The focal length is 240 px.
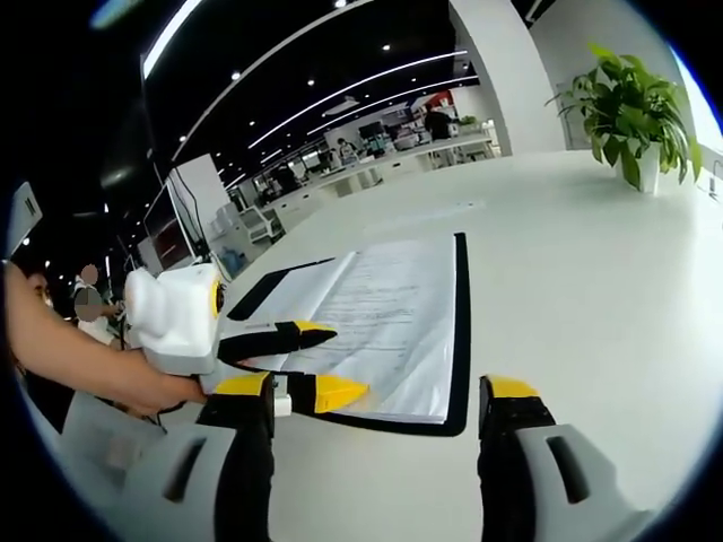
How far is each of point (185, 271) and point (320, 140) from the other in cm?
622.6

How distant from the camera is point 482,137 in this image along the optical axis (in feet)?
6.494

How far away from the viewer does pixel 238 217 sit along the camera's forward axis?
3.141 metres

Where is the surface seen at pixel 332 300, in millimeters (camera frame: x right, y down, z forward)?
(-54, 35, 331)

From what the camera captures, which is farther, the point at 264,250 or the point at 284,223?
the point at 264,250

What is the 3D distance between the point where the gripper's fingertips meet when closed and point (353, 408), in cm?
7.1

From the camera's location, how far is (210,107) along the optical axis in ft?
7.176

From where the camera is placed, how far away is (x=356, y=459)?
0.143 metres

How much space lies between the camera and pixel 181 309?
119 mm

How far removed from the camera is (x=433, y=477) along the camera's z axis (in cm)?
11.3

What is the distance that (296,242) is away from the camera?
2.438 ft

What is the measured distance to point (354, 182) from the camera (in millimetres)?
3354

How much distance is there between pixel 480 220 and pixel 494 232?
0.061m

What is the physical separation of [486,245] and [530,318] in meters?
0.159

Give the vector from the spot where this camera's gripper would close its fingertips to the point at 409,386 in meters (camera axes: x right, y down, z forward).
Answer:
(0.026, 0.025, 0.046)

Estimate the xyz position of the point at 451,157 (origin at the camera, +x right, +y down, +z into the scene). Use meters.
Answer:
(1.467, -2.175, 3.816)

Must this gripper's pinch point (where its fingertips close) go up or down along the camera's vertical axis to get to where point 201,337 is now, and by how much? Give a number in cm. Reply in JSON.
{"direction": "up", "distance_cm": 2.2}

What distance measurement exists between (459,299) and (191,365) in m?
0.258

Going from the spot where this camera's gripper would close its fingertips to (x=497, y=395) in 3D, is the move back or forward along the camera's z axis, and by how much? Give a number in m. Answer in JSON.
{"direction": "back", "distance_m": 0.021}

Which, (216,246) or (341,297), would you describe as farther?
(216,246)

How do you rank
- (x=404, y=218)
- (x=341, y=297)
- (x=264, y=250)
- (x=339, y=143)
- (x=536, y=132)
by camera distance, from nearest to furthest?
(x=341, y=297), (x=404, y=218), (x=536, y=132), (x=264, y=250), (x=339, y=143)

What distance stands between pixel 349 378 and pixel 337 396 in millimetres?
35

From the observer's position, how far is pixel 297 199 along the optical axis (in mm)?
2632

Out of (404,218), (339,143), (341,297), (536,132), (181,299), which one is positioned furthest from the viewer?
(339,143)

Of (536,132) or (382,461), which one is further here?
(536,132)

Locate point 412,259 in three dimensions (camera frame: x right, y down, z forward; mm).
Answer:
(62, -25, 349)

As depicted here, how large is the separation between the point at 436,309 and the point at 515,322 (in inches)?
3.27
